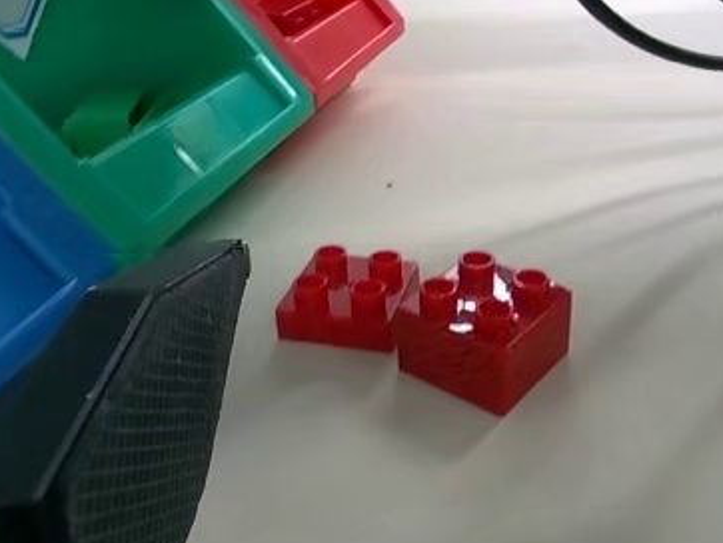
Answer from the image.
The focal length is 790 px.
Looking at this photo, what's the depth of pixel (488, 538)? Roughly 15.8 cm from the viewpoint.
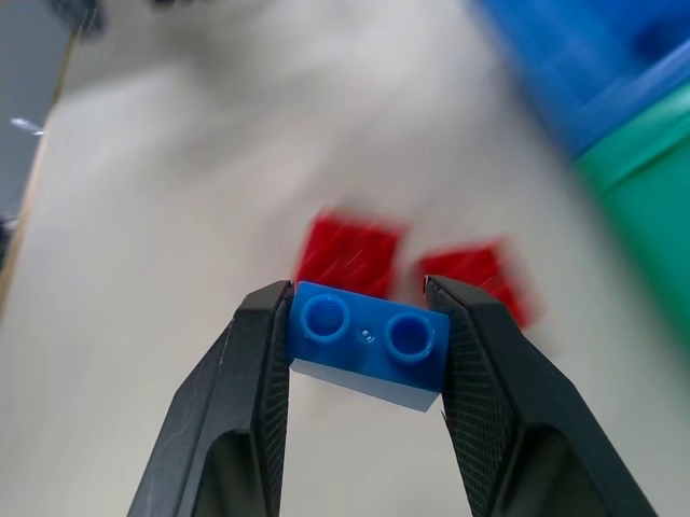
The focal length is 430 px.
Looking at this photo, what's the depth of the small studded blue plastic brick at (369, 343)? Roughly 8.3 cm from the viewpoint.
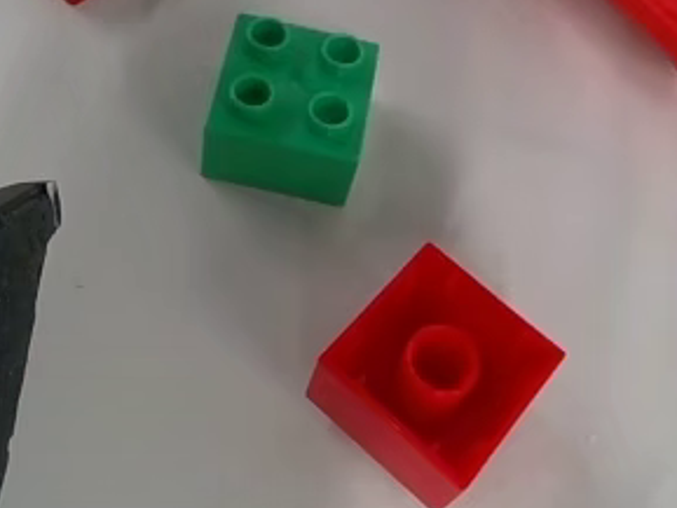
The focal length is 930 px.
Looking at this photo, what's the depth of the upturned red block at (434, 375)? Roughly 16.6 cm from the viewpoint.
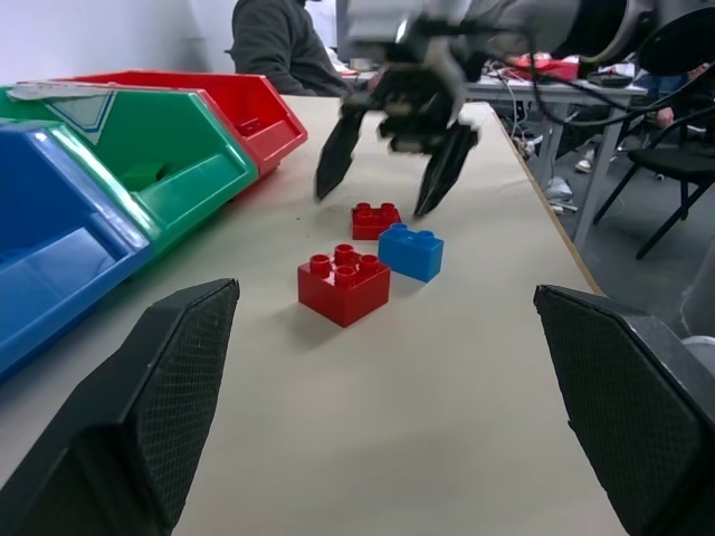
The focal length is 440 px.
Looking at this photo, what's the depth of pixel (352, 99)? Roughly 33.0 cm from the viewpoint.
